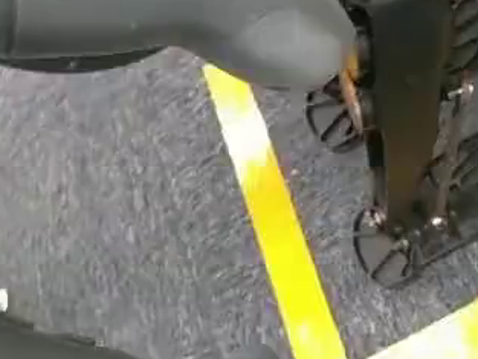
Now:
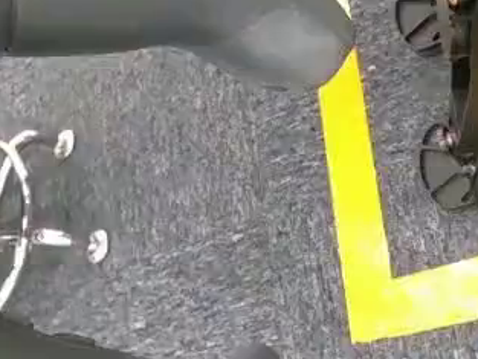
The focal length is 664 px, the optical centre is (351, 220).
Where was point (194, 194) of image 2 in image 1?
[139, 327]
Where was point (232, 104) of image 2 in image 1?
[165, 232]
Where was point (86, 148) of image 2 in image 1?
[22, 305]
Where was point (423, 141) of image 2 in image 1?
[355, 228]
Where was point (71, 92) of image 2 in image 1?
[0, 253]
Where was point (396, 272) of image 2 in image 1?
out of view
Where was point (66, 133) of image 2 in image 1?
out of view
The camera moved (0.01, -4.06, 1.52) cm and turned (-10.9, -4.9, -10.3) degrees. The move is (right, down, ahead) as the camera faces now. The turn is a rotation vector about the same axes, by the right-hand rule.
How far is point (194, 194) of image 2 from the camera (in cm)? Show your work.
Same point in image 1: (139, 327)
Lens distortion: small
With the camera's turn undone = (139, 327) rotated by (10.9, 4.9, 10.3) degrees = (197, 166)
Shift in y = 166 - 194 = -28 px
Pixels from centre = 166 - 220 = -54 px
Depth = (focal length · move down - pixels from centre · move ahead) / shift = (664 · (-4.06) - (-54) · 1.52) / (-28) = (-2695.84 - (-82.08)) / (-28) = -2613.76 / (-28) = 93.3 cm
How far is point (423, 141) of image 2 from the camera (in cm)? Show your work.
Same point in image 1: (355, 228)
Lens distortion: small
With the camera's turn undone = (355, 228) rotated by (10.9, 4.9, 10.3) degrees = (422, 107)
Shift in y = 107 - 141 = -34 px
Pixels from centre = 107 - 220 = -113 px
Depth = (focal length · move down - pixels from centre · move ahead) / shift = (664 · (-4.06) - (-113) · 1.52) / (-34) = (-2695.84 - (-171.76)) / (-34) = -2524.08 / (-34) = 74.2 cm
